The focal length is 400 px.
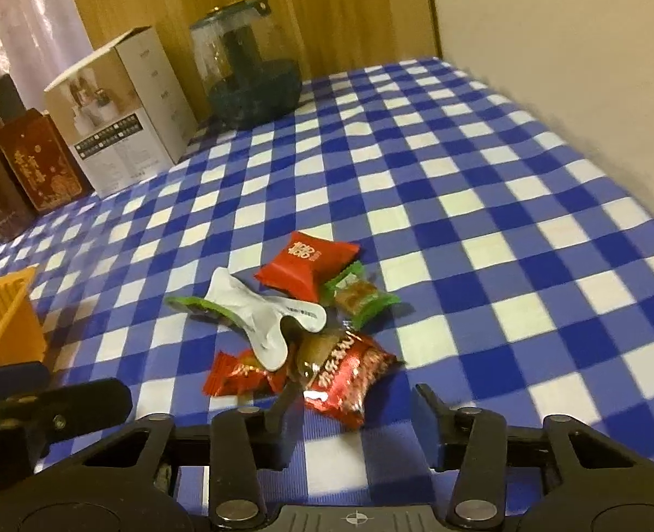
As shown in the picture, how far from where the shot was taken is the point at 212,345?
246mm

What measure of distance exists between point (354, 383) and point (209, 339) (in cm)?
11.2

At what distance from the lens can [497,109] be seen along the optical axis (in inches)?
15.01

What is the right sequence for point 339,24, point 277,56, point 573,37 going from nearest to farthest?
point 573,37 < point 277,56 < point 339,24

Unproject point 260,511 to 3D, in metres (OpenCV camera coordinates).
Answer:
(-0.011, 0.039, 0.056)

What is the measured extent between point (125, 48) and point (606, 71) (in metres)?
0.496

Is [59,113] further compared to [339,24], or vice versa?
[339,24]

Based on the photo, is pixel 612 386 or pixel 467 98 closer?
pixel 612 386

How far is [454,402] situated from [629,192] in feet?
0.735

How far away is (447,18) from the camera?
0.498 m

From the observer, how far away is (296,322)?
20.8 cm

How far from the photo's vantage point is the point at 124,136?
456 millimetres

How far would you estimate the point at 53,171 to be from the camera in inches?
19.76

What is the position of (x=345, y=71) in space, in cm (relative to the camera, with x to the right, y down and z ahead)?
(2.4, -30.1, 58.2)

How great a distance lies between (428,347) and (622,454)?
14.4cm

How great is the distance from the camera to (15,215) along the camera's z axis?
52.2 centimetres

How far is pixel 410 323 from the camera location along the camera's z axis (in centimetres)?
21.8

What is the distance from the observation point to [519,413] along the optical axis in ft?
0.528

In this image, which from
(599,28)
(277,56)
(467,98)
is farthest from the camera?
(277,56)

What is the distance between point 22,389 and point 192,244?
20.9 centimetres

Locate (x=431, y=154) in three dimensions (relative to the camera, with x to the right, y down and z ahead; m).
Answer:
(0.091, -0.100, 0.344)

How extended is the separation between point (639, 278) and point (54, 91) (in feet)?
2.028

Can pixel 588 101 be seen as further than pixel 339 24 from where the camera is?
No
